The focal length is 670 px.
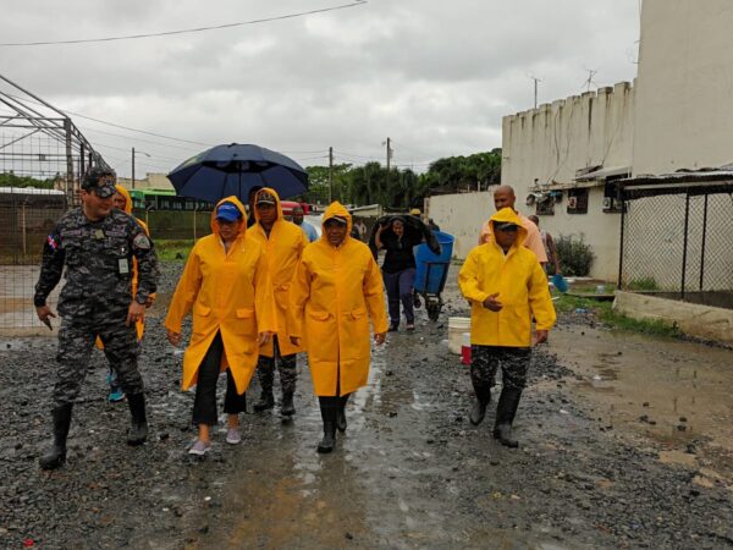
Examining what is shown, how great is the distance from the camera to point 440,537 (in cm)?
348

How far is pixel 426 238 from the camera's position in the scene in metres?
8.72

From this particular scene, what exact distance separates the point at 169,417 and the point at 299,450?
1.29 m

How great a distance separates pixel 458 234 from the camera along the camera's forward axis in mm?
26110

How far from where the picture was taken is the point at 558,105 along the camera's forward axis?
67.1 ft

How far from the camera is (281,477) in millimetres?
4182

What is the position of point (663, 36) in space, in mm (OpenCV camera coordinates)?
(5743, -4617, 13200)

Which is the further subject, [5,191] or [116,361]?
[5,191]

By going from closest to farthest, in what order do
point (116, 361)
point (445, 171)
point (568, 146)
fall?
point (116, 361) → point (568, 146) → point (445, 171)

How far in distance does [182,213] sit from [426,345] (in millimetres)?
23385

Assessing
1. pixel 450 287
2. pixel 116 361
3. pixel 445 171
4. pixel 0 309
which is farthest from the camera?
pixel 445 171

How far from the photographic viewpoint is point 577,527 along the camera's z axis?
3.62m

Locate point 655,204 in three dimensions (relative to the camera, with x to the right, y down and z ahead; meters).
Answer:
(5.89, -1.43, 13.94)

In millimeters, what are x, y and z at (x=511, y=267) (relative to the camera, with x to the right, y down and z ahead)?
(1047, -57, 4907)

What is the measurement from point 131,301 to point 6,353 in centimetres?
393

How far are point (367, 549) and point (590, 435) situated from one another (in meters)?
2.51

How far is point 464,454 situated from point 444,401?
1.33 metres

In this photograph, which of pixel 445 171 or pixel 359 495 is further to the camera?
pixel 445 171

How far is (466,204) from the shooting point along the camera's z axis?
83.7 ft

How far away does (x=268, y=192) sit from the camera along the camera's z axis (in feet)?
17.0

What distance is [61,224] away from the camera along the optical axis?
4244mm

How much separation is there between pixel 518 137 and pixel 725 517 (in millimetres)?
20095

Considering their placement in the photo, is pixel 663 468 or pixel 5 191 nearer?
pixel 663 468
